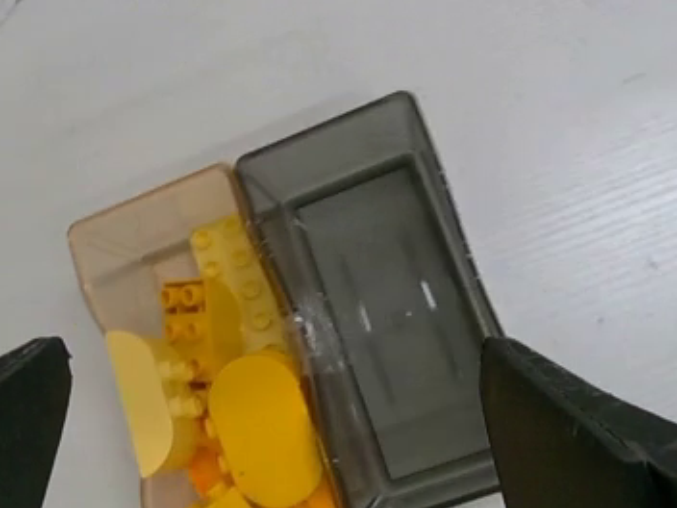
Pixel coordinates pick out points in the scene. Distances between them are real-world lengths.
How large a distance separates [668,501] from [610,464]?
0.041 feet

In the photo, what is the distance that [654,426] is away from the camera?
0.319 ft

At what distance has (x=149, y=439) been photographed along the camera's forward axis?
304 mm

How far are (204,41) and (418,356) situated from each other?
0.661ft

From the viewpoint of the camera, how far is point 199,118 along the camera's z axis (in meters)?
0.40

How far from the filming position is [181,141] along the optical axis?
1.295 feet

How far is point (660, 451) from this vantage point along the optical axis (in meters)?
0.09

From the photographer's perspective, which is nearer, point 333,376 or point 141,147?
point 333,376

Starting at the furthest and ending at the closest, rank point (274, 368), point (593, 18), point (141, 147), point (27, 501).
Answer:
point (141, 147) → point (593, 18) → point (274, 368) → point (27, 501)

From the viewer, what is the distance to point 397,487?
341 mm

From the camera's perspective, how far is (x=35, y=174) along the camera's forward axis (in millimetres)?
407

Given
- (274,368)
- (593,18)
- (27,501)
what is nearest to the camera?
(27,501)

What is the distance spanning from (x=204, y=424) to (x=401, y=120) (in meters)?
0.16

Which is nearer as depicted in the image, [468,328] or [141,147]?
[468,328]

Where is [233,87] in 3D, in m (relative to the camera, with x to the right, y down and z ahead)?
(-0.055, -0.087, 0.395)

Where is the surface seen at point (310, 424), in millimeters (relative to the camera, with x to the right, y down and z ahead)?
(-12, 68, 300)

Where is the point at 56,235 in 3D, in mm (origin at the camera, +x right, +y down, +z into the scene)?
(-152, -10, 398)

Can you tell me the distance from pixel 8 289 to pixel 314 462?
0.678ft

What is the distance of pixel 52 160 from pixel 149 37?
8.6 cm

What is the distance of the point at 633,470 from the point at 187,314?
0.28 m

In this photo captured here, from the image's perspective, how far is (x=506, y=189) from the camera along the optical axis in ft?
1.18

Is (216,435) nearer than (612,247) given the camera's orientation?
Yes

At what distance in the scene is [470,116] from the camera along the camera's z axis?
1.214 ft
